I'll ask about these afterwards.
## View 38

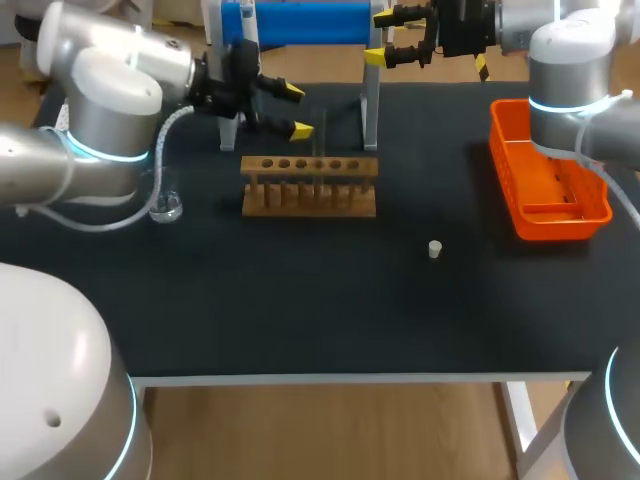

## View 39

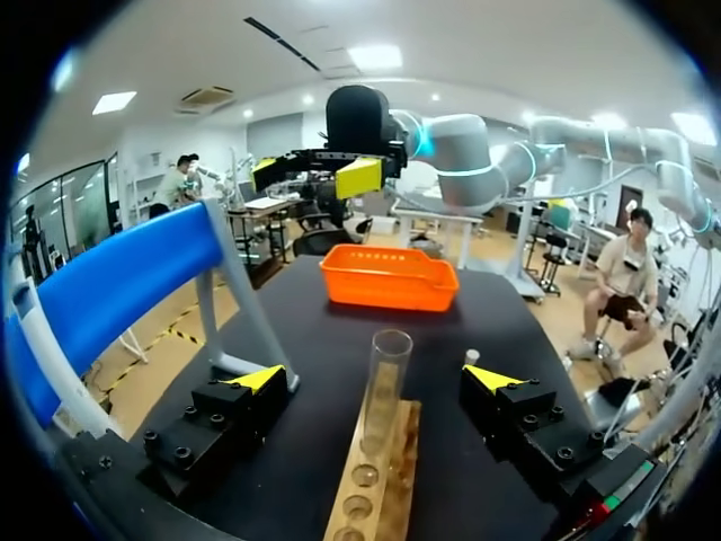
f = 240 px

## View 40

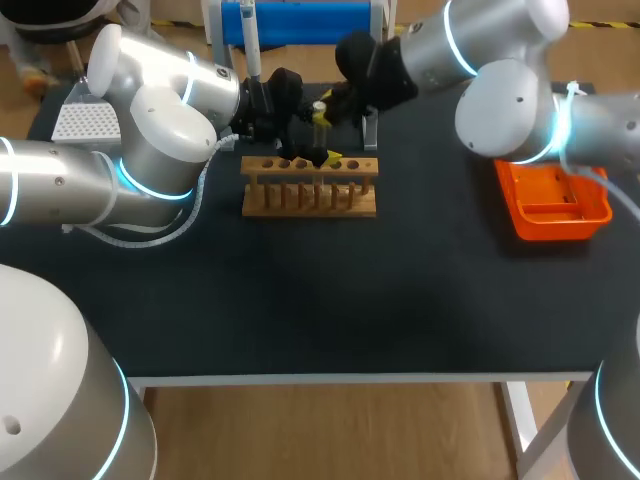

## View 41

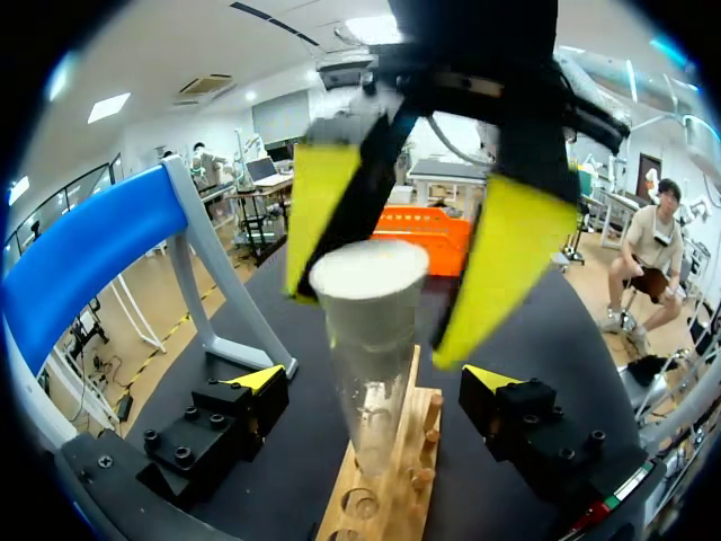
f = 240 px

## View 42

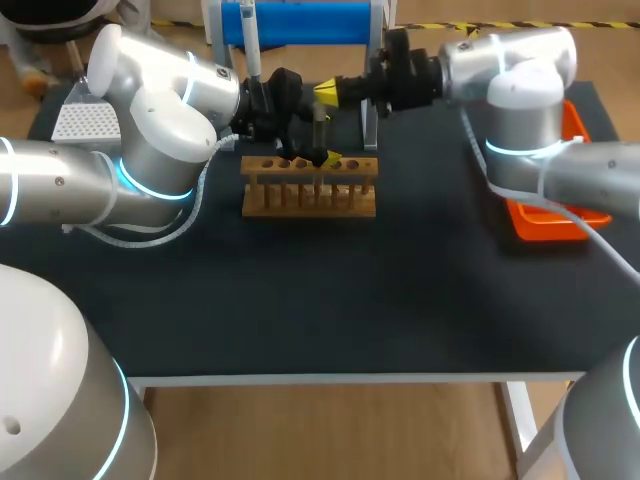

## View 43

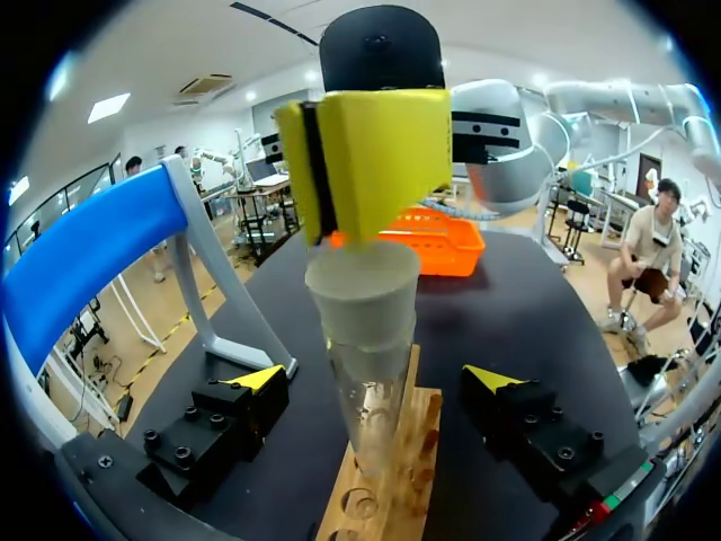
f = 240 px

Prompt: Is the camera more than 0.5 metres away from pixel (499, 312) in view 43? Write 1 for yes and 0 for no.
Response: 0

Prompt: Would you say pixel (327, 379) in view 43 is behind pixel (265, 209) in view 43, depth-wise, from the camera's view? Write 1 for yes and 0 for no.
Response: 0

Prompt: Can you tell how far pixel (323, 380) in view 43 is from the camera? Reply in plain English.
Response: Depth: 0.27 metres.

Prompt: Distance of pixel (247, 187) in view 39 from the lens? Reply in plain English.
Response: The depth is 1.92 metres.

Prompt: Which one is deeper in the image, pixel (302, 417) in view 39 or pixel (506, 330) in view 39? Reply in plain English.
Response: Pixel (506, 330) in view 39 is further.

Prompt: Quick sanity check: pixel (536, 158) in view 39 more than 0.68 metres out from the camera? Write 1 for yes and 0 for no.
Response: 0

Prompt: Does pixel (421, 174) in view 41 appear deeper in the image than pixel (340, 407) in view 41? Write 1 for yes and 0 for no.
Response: 1

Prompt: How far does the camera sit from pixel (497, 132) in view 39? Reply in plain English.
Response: That's 4.03 metres.

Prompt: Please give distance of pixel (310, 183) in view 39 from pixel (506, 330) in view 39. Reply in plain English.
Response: Roughly 4.96 metres in a straight line.

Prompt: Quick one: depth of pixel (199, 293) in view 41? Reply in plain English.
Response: It's roughly 1.82 metres from the lens.

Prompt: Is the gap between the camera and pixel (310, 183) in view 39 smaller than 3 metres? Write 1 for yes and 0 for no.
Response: 0

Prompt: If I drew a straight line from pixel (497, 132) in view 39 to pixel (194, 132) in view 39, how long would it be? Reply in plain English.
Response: Just about 6.51 metres.

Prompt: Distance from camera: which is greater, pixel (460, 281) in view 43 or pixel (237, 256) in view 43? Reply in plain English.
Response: Looks like pixel (237, 256) in view 43.

